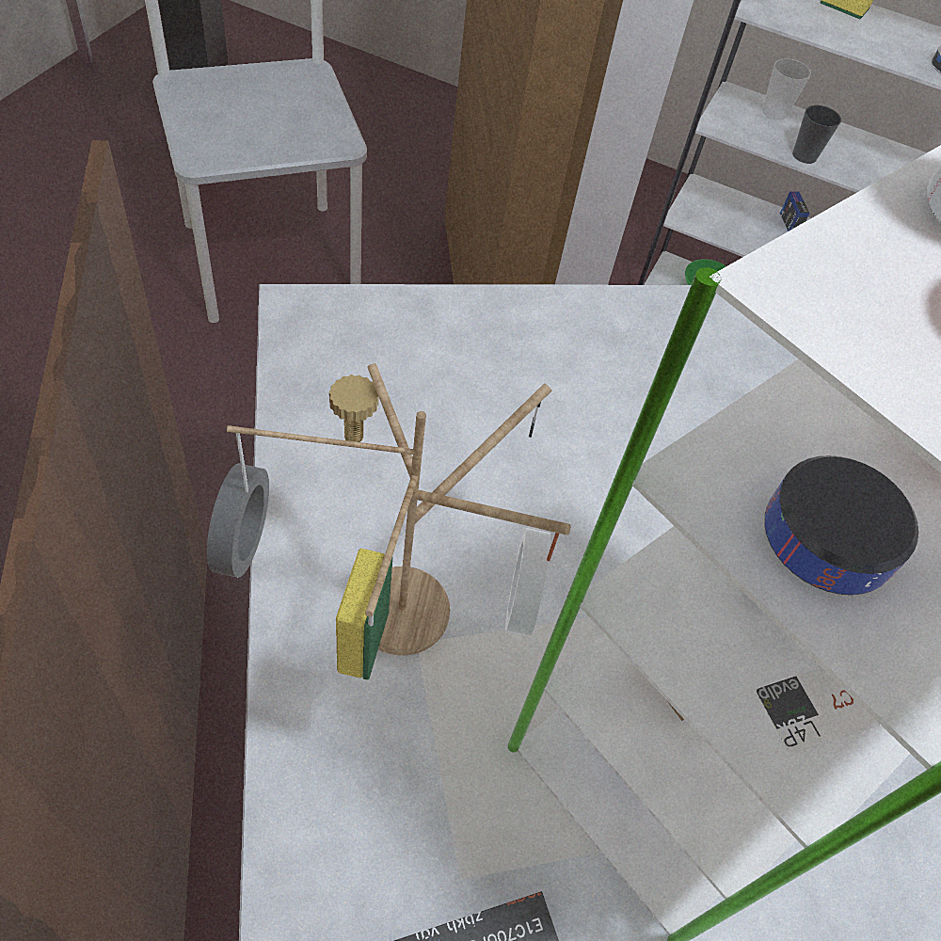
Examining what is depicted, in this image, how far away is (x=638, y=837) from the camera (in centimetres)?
96.6

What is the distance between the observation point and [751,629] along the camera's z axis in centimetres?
73.7

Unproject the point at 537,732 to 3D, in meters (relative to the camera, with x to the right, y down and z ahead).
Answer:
(0.074, 0.289, 1.022)

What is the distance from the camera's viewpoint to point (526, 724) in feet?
3.093

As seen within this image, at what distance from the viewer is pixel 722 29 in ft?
8.658

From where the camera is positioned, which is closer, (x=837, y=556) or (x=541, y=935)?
(x=837, y=556)

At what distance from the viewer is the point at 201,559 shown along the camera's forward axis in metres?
1.918

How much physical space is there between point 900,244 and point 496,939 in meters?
0.705

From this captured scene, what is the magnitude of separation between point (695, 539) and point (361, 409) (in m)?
0.407

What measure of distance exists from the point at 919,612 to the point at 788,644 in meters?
0.180

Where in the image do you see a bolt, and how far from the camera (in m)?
[354,404], 0.888 m

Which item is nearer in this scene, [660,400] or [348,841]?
[660,400]

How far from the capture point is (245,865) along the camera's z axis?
3.006 feet

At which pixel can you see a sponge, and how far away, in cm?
(355, 619), 75.5 cm

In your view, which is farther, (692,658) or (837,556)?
(692,658)

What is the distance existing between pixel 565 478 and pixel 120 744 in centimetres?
66.0

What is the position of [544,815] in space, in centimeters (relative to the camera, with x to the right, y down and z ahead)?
(7.8, 36.3, 97.5)

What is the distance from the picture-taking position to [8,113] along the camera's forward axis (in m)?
2.824

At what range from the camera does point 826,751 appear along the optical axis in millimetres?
683
